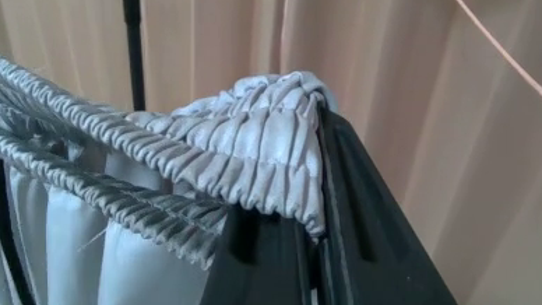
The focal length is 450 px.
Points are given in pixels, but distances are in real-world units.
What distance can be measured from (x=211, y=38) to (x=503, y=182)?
55.6 centimetres

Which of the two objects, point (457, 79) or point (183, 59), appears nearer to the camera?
point (457, 79)

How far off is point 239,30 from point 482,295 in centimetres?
65.1

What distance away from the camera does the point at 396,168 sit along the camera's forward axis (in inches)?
31.34

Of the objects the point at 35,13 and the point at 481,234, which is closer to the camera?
the point at 481,234

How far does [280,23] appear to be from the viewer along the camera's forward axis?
2.523 feet

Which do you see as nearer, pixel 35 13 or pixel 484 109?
pixel 484 109

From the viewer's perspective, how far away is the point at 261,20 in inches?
31.03

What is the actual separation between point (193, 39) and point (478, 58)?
1.665ft

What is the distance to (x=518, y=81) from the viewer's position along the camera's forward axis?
620mm

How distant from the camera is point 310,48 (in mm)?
756

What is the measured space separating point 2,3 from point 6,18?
42mm

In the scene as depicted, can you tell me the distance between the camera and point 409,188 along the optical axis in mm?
802

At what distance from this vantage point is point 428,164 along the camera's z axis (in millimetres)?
758

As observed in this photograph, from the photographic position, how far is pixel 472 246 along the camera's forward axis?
2.596 feet

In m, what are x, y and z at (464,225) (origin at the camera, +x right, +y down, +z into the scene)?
(0.333, 0.126, 0.781)

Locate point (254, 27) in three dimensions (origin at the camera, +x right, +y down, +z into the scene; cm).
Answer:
(-2.7, -22.3, 80.7)

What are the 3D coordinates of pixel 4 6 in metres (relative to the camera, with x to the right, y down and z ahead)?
(-0.680, -0.374, 1.146)

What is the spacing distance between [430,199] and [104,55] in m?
0.771

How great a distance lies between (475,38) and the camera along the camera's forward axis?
0.618m

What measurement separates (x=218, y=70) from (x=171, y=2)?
6.29 inches
